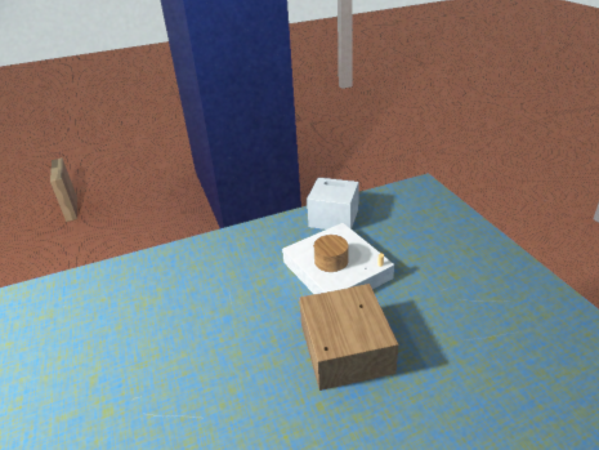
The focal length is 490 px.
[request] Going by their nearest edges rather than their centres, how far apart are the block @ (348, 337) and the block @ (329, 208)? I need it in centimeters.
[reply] 17
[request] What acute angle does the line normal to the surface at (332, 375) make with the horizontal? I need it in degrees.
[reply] 0
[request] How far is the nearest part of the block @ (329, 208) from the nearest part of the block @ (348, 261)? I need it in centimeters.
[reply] 1
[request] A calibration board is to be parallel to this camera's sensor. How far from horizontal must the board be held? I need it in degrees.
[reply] 54
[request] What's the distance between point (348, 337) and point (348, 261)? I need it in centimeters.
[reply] 15
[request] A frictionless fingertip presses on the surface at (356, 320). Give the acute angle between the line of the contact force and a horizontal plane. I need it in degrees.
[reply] 90
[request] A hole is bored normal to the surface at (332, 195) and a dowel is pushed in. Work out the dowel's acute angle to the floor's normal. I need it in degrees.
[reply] 1
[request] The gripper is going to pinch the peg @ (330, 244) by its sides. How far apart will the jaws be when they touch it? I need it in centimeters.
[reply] 5
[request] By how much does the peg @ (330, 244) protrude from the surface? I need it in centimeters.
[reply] 3
